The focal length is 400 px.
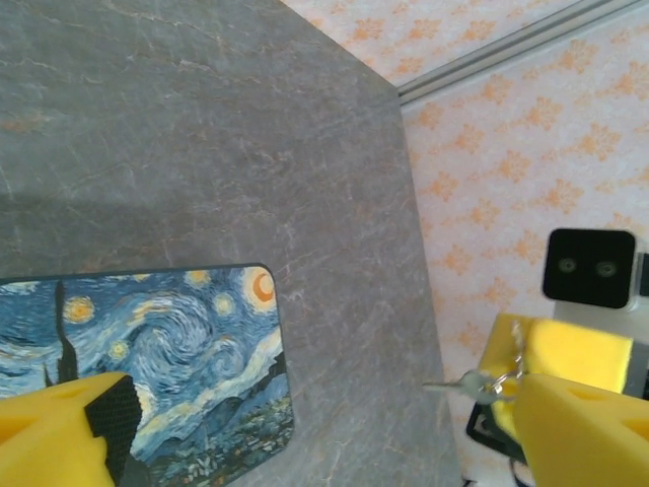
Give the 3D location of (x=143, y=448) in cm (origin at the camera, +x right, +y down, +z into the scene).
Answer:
(-8.8, 10.2, 19.7)

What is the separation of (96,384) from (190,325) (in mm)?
151

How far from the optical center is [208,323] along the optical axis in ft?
0.789

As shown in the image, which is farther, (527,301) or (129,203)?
(527,301)

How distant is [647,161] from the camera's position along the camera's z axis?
568 mm

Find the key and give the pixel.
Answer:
[465,384]

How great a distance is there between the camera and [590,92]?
613 millimetres

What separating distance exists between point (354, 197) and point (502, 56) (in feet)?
1.274

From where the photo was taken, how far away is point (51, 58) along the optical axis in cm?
26.9

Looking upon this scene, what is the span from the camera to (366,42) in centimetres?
63.6

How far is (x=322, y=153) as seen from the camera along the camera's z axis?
20.02 inches

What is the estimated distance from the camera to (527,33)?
64.8 cm

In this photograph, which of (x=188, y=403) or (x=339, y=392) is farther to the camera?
(x=339, y=392)

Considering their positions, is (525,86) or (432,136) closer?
(525,86)

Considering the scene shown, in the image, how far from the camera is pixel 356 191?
21.89 inches

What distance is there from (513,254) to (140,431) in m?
0.638

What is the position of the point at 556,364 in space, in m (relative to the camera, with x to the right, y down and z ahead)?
(0.081, 0.041, 0.136)

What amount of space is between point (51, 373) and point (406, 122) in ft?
2.495
